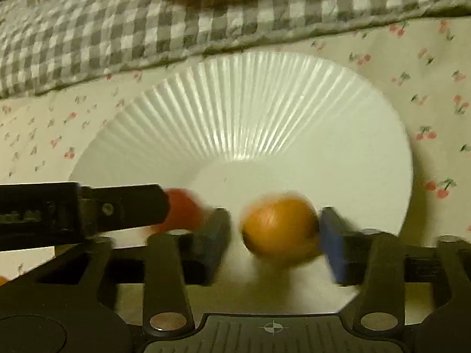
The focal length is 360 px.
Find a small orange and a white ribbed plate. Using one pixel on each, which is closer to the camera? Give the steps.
Small orange: at (280, 228), depth ≈ 12.6 cm
White ribbed plate: at (238, 128), depth ≈ 25.2 cm
Comparison: 12.6 < 25.2
Closer to the camera: small orange
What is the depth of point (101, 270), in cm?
7.1
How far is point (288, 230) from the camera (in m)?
0.13
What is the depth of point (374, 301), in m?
0.06
